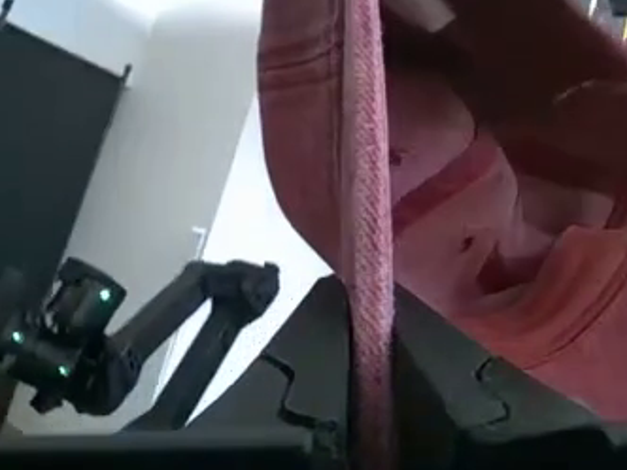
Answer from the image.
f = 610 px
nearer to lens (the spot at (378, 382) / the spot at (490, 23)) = the spot at (378, 382)
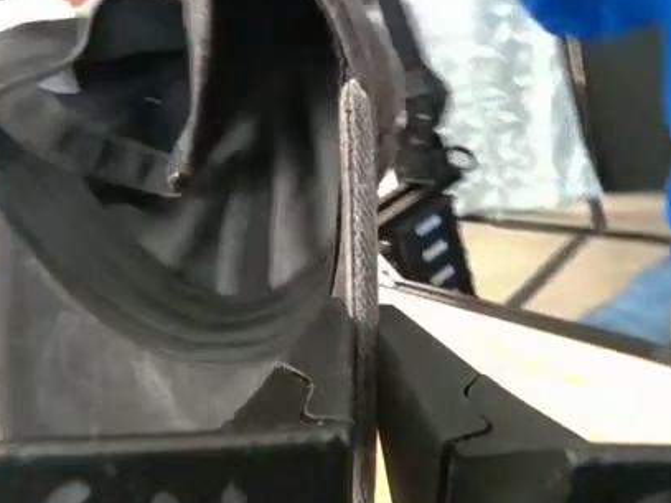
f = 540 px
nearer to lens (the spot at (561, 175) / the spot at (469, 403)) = the spot at (469, 403)
